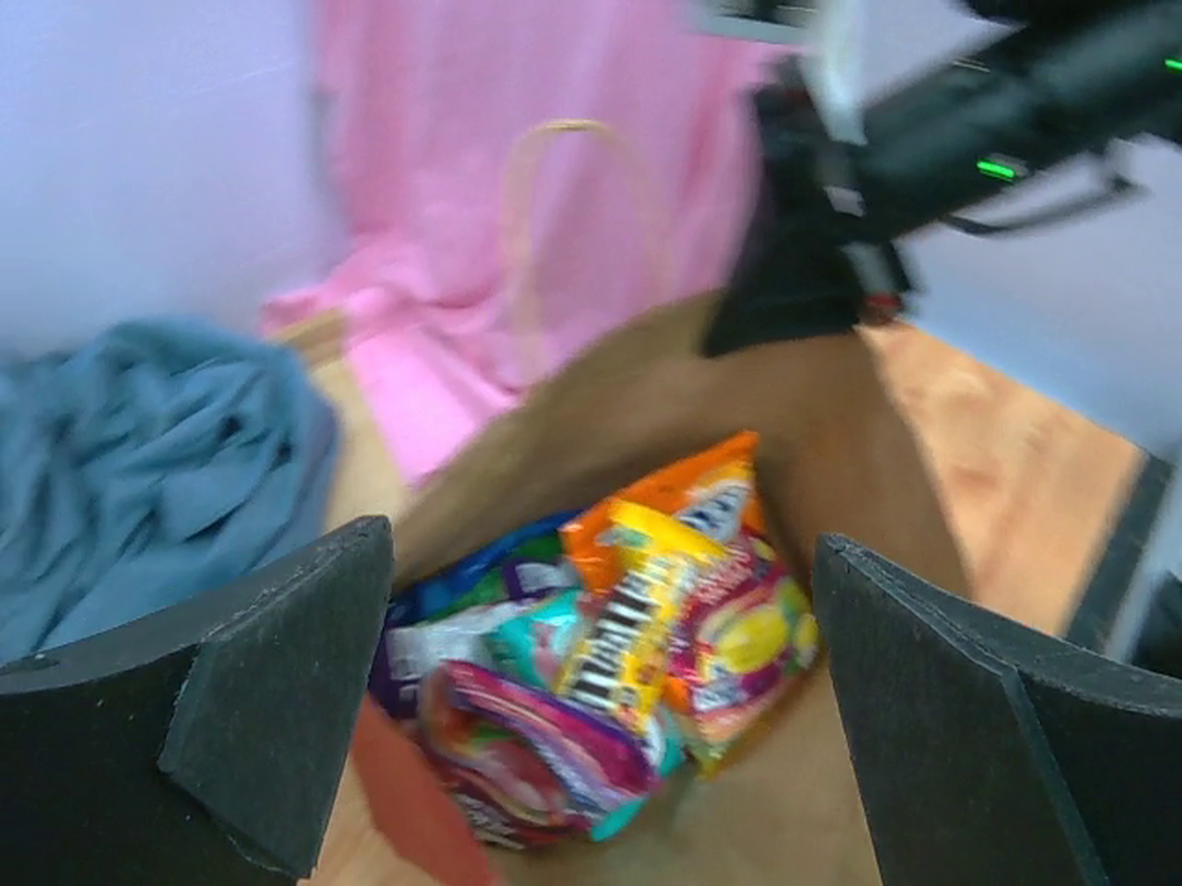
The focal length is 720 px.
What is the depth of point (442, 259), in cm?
64.0
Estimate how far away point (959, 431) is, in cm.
70.3
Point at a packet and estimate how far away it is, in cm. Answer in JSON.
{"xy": [614, 669], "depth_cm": 37.9}
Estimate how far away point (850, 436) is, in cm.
38.4
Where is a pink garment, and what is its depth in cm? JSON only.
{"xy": [433, 83], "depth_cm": 53.6}
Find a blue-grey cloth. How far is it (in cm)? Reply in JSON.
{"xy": [170, 451], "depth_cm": 49.4}
